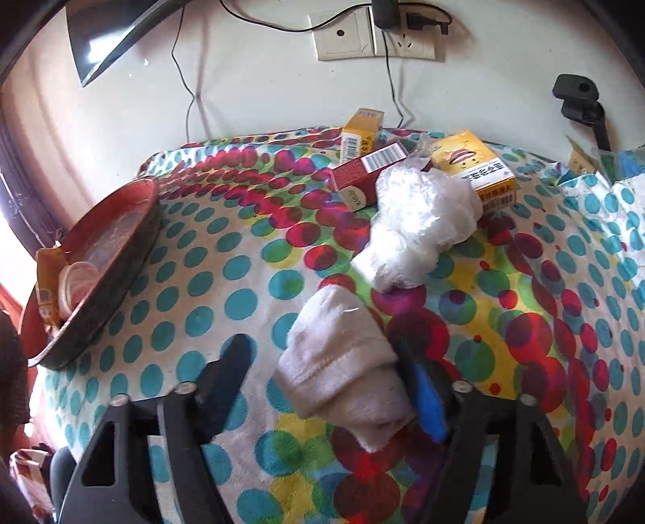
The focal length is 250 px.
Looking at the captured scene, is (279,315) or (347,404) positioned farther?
(279,315)

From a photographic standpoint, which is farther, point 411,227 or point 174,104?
point 174,104

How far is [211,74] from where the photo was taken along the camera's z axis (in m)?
0.305

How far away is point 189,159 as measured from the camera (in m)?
0.361

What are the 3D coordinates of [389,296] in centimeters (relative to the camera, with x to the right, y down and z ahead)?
(4.0, 1.3, 14.3)

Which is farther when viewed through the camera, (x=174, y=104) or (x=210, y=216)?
(x=174, y=104)

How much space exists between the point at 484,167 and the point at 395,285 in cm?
12.3

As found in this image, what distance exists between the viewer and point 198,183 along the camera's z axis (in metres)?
0.301

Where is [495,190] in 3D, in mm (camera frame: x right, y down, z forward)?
(126, -61, 141)

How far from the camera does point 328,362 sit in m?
0.088

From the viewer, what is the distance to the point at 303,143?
318mm

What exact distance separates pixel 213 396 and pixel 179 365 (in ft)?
0.277

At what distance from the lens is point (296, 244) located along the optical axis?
18.5 cm

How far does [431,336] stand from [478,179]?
0.121 metres

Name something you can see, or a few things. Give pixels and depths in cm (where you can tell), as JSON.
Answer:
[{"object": "dotted tablecloth", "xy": [226, 306], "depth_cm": 15.8}, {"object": "red box", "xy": [369, 171], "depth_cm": 17.0}, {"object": "crumpled plastic bag", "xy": [419, 217], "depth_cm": 10.5}, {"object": "rolled white cloth", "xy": [343, 362], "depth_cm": 8.7}, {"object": "wall socket", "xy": [379, 43]}]

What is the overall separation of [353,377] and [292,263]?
10.4cm

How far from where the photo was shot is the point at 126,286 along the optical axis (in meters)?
0.182

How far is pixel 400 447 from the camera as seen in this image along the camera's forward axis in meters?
0.089
